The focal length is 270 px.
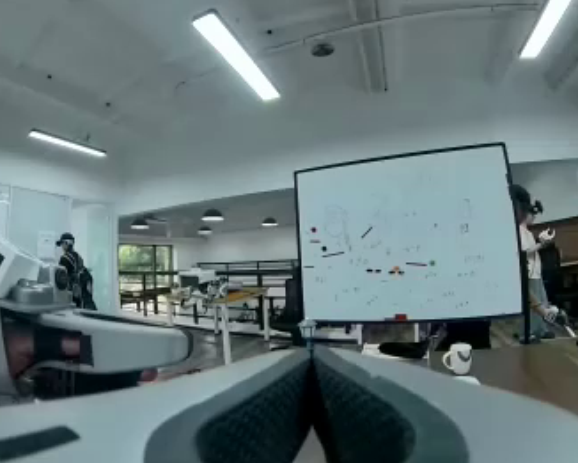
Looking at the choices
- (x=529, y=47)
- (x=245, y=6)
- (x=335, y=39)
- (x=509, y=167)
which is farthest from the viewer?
(x=335, y=39)

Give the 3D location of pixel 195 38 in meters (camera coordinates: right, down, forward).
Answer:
(-1.104, -2.189, 2.591)

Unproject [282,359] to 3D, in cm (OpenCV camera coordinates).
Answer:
(-0.3, 5.1, 10.2)

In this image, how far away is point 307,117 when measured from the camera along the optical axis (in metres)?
3.730

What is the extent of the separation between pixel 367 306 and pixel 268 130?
3.320 metres

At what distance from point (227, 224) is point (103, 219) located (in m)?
2.621

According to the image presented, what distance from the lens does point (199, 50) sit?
280.9 cm

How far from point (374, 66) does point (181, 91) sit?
9.116 feet

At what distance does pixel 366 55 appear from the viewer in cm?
271.1

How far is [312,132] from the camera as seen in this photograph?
369.8 cm

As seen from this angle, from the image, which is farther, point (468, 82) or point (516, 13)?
point (468, 82)

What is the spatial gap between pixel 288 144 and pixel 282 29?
63.81 inches

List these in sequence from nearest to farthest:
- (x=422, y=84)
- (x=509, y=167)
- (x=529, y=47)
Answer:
(x=509, y=167) → (x=529, y=47) → (x=422, y=84)

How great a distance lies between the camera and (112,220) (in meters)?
5.033

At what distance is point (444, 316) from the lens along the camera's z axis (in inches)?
47.26

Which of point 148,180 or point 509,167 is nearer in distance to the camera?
point 509,167

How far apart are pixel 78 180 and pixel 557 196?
8111 millimetres

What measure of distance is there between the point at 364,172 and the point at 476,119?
107.97 inches

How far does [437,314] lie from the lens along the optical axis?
3.992ft

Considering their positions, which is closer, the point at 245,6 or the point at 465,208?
the point at 465,208

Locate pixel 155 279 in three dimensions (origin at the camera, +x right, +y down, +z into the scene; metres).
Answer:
(-2.717, 0.980, 5.177)

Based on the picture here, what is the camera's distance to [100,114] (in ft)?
12.561

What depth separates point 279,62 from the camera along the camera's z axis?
3.080 meters
